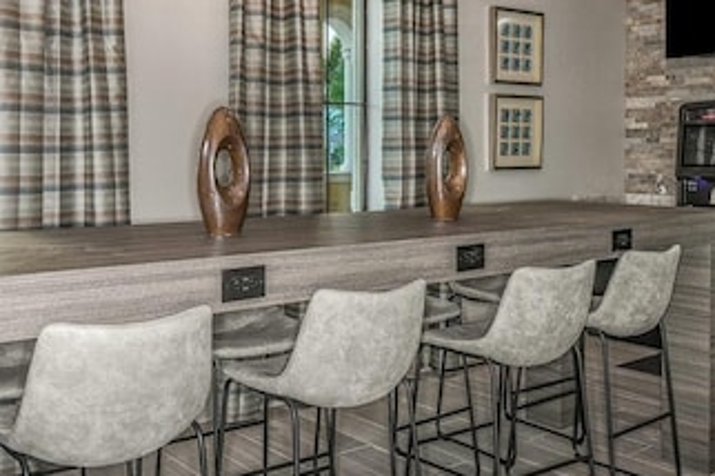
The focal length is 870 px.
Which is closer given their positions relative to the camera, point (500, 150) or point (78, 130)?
point (78, 130)

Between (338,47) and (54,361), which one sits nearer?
(54,361)

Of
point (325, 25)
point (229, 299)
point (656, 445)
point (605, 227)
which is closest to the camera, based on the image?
point (229, 299)

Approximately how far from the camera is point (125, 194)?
374cm

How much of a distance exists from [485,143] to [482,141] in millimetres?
22

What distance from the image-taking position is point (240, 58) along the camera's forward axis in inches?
161

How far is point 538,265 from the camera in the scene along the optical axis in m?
2.99

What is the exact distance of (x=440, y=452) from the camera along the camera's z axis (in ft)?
12.5

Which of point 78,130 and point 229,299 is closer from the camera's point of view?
point 229,299

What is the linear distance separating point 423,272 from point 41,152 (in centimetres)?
175

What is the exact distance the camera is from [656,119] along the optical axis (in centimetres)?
629

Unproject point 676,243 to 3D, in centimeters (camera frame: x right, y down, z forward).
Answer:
(123, 2, 347)

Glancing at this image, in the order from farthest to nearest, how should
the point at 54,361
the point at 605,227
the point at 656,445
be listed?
the point at 656,445
the point at 605,227
the point at 54,361

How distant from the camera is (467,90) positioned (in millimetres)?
5360

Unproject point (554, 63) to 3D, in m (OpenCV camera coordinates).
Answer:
(1.32, -1.18, 5.94)

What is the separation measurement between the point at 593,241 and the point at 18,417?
2.06 meters

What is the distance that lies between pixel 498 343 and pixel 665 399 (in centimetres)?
123

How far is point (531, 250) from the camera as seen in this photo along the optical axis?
116 inches

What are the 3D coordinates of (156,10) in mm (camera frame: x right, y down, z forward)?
(-919, -1040, 3884)

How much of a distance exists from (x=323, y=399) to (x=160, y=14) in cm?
229

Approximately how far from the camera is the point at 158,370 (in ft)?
6.26

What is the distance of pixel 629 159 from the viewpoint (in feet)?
21.2

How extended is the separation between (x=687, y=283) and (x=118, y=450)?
253 centimetres
